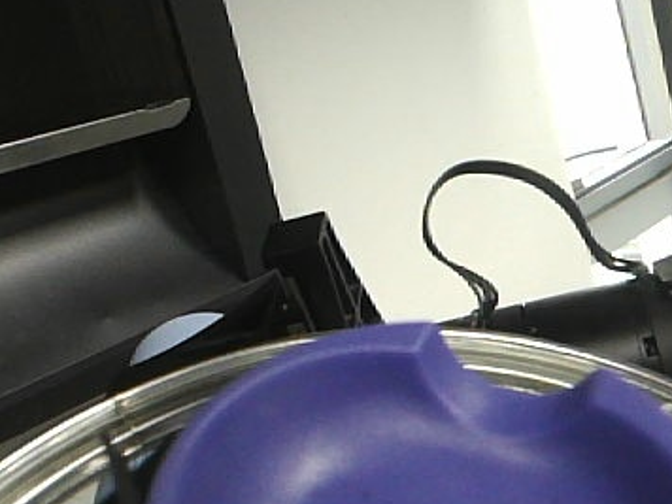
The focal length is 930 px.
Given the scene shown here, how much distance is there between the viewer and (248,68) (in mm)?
607

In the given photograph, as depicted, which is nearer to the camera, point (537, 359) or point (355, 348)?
point (355, 348)

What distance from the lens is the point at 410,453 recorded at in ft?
0.368

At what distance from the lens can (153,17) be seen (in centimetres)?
48.9

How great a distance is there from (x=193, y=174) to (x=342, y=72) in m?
0.184

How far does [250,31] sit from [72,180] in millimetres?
162

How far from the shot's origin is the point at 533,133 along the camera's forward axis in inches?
31.77

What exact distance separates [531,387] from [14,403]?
0.311 metres

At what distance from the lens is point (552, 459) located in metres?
0.108

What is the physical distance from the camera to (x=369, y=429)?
4.51 inches

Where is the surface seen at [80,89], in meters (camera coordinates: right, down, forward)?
(-0.135, -0.087, 0.517)

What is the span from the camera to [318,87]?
2.120 ft

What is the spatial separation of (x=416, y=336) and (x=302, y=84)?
53.4cm

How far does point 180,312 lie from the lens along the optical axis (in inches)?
20.01

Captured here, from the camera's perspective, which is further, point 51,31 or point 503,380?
point 51,31

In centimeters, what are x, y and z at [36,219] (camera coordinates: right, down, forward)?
(-15.2, -1.7, 50.1)

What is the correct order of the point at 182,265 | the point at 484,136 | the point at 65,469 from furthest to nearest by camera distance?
the point at 484,136 > the point at 182,265 > the point at 65,469

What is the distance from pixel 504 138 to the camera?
0.780 metres

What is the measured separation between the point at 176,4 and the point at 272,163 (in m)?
0.156

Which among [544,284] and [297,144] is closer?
[297,144]

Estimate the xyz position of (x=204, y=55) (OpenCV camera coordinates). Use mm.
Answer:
(-68, -103, 497)

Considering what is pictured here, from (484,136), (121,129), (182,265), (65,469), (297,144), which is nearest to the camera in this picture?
(65,469)

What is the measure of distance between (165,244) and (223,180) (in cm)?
5.2
